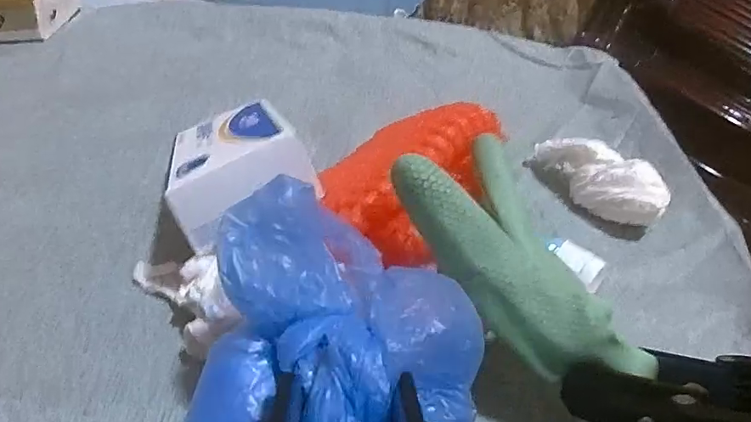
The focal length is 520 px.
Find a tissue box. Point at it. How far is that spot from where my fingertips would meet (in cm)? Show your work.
Where the fingertips would meet: pixel (345, 400), depth ≈ 13.1 cm
Tissue box: pixel (239, 149), depth ≈ 19.7 cm
Forward = object depth - fingertip depth = 19.7 - 13.1 = 6.6 cm
Right of the fingertips ≈ -4.1 cm
Down from the fingertips ≈ -7.9 cm
Straight-line distance = √(forward² + right² + down²) = √(6.6² + (-4.1)² + (-7.9)²) = 11.1 cm
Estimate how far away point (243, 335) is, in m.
0.133
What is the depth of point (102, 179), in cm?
28.0
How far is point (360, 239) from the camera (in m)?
0.145
